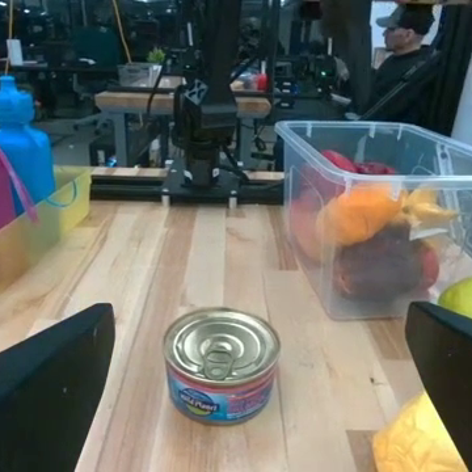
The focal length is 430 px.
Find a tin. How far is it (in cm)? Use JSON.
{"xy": [223, 363], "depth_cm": 29.8}
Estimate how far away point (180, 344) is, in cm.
31.2
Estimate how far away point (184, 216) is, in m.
0.649
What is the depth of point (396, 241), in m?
0.380
